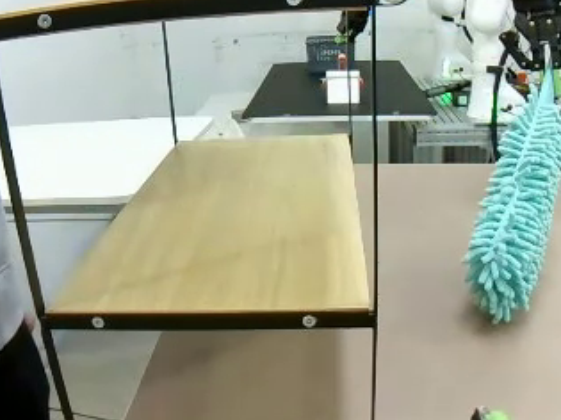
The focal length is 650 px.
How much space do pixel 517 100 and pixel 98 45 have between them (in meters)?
1.981

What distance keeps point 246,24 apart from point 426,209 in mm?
2806

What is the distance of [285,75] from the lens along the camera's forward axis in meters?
2.593

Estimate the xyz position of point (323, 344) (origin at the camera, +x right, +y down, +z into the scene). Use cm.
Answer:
(4.2, 13.0, 61.9)

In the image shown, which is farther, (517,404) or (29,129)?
(29,129)

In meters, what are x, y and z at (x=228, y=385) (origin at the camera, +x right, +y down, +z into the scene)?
(-0.046, 0.157, 0.564)

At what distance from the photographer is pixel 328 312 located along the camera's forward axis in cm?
36.3

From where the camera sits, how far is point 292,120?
196.9cm

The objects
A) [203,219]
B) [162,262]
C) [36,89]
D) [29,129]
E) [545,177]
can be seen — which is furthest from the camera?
[36,89]

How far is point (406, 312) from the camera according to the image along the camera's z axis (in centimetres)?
66.4

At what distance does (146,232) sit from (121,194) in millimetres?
629

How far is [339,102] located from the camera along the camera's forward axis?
210.6 centimetres

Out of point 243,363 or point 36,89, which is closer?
point 243,363

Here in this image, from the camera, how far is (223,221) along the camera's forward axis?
1.624ft

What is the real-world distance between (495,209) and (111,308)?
1.389ft

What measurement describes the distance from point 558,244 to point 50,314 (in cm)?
67.1

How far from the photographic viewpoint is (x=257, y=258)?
0.432 metres

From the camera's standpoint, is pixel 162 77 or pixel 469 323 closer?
pixel 469 323

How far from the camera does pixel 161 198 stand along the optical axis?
0.554 metres

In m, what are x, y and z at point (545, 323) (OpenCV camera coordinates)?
(0.280, 0.115, 0.632)

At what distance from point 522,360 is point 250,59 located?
3.150m

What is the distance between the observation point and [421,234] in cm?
85.6

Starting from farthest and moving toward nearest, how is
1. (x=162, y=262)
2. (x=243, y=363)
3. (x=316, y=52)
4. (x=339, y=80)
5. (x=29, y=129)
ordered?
1. (x=316, y=52)
2. (x=339, y=80)
3. (x=29, y=129)
4. (x=243, y=363)
5. (x=162, y=262)
